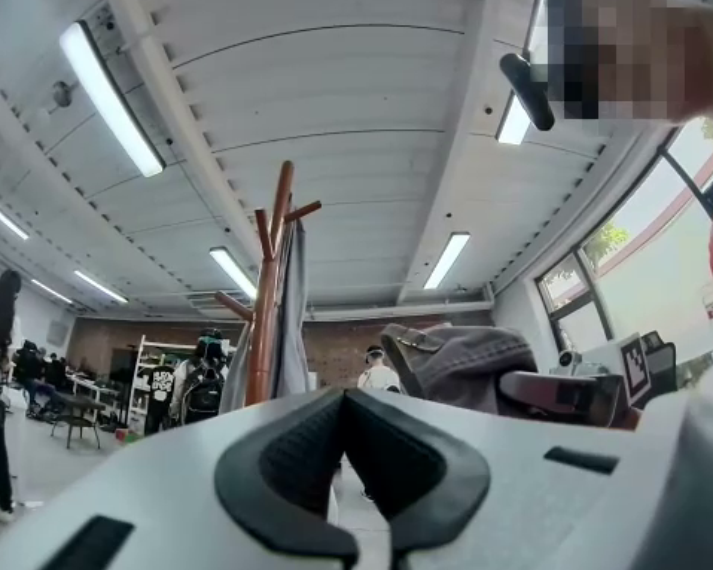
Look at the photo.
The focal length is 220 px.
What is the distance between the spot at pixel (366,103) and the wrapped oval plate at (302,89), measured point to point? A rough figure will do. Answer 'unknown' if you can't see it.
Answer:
unknown
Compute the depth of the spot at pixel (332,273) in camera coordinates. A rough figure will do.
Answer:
3.3 m
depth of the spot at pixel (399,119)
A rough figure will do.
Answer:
1.4 m
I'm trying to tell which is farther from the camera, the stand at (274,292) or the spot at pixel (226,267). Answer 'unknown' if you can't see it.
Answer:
the spot at pixel (226,267)
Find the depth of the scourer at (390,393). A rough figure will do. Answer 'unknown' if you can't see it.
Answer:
unknown
